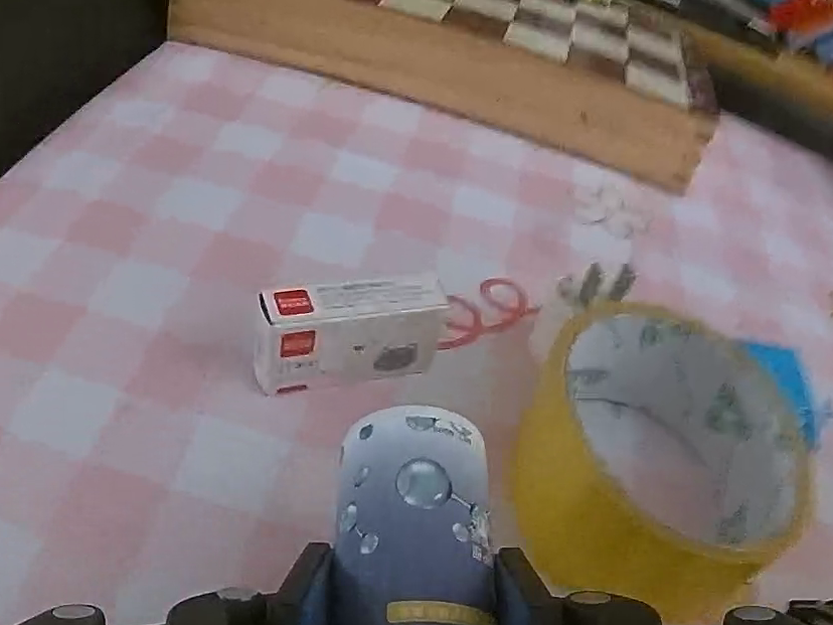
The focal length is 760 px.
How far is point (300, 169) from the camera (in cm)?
30.3
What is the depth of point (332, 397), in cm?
23.0
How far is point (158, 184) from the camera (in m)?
0.280
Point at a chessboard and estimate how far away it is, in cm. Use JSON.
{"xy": [608, 82], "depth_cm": 32.8}
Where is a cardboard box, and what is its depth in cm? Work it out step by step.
Pixel: (345, 331)
Edges: (255, 341), (446, 325)
Size in the image = sqrt((446 - 255)^2 + (341 - 325)^2) = 192 px
True size ≈ 5.9 cm
Distance = focal length * true size / size in the image = 760 * 5.9 / 192 = 23.4 cm
